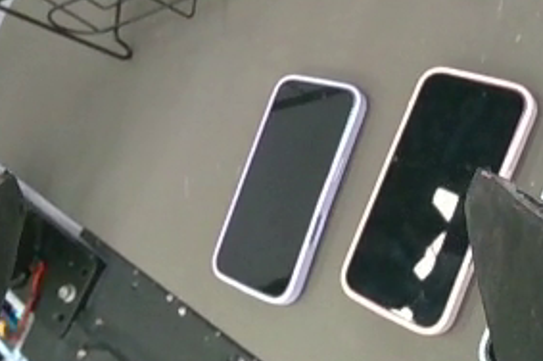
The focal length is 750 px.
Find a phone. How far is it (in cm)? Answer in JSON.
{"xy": [469, 121], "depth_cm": 44.4}
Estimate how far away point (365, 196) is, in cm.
48.2
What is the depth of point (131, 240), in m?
0.60
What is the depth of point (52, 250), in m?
0.64
